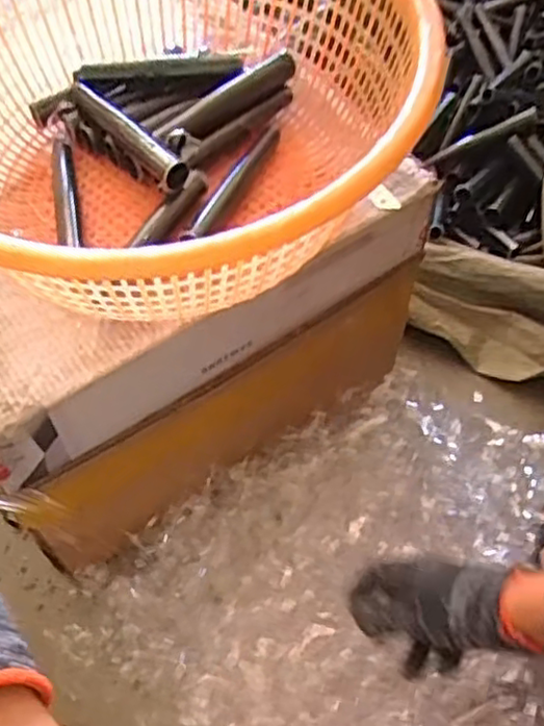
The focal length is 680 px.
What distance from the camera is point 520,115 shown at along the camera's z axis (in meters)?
1.014

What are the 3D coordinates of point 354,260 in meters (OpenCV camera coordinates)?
(0.068, -0.078, 0.653)

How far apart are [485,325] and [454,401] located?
0.376 ft

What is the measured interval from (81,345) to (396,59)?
0.312 meters

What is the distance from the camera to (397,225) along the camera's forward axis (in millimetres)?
647

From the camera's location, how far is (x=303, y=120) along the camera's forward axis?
69.3 cm

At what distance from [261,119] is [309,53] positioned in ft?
0.238

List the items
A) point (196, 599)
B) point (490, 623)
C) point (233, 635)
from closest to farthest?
point (490, 623) < point (233, 635) < point (196, 599)

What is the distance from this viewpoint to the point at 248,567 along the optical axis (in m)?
0.669

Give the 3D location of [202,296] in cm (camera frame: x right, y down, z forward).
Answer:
(-5.1, -4.0, 50.3)

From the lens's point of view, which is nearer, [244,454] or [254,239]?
[254,239]

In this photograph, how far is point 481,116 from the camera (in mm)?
1019

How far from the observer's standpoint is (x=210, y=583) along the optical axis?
0.669m

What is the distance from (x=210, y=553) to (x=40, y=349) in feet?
0.893

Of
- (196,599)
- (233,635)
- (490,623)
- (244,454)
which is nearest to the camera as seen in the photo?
(490,623)

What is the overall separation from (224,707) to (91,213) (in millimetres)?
444

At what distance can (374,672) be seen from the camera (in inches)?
22.84

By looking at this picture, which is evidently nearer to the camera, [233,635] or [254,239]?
[254,239]

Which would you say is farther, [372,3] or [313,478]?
[313,478]

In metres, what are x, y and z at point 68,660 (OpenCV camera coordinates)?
(-0.214, 0.312, 0.650)

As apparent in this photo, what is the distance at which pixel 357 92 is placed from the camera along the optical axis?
658 millimetres

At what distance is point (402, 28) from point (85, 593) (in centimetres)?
56.8

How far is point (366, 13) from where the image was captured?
63.0 centimetres
